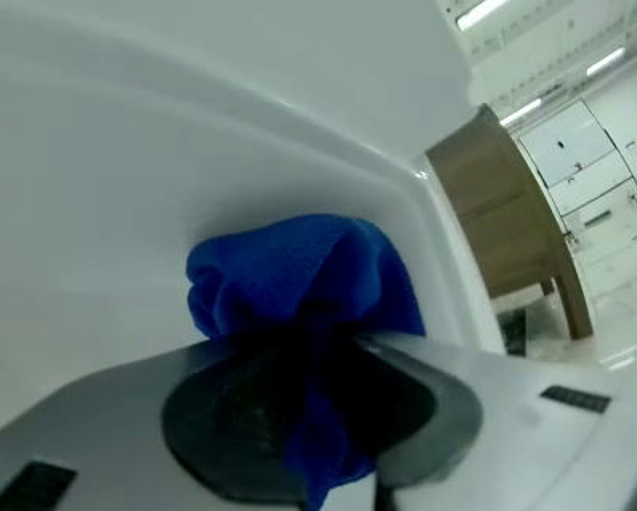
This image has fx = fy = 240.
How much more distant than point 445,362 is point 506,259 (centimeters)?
54.2
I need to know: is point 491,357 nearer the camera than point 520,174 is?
yes
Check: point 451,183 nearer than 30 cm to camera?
no
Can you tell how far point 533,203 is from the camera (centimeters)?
55.1
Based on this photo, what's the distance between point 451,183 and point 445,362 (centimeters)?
79.5
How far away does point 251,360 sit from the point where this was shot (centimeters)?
7.9
